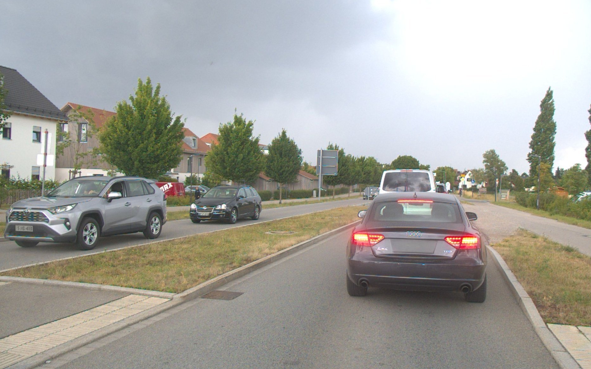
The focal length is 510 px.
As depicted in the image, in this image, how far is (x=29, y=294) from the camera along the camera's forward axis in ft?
22.3

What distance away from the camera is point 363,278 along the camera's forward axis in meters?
6.25

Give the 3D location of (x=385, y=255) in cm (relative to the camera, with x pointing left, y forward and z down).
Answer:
(-109, 620, 82)

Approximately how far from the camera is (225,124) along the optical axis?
3944cm

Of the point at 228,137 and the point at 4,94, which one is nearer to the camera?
the point at 4,94

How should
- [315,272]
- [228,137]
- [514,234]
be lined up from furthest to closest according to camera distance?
[228,137], [514,234], [315,272]

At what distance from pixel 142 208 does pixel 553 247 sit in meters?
10.4

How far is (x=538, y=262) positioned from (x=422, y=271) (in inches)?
185

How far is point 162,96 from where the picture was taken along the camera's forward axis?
92.0ft

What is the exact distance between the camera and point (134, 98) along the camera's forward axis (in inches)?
1081

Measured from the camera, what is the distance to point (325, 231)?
50.1 ft

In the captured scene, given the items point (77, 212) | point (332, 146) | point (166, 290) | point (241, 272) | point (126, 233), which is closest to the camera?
point (166, 290)

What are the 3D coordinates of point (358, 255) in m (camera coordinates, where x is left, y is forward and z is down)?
(-0.79, 6.33, 0.84)

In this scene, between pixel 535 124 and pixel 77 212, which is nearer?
pixel 77 212

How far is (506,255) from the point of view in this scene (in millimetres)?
10406

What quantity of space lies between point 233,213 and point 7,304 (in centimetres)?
1360

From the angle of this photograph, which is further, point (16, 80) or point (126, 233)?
point (16, 80)

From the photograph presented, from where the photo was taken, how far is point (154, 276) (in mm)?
7975

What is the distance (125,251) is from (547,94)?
74090mm

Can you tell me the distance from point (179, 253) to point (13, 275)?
129 inches

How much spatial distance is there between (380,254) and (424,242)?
0.54m

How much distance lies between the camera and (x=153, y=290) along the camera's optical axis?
7.01m

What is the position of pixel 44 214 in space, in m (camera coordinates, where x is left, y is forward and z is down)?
(5.36, 10.97, 0.62)
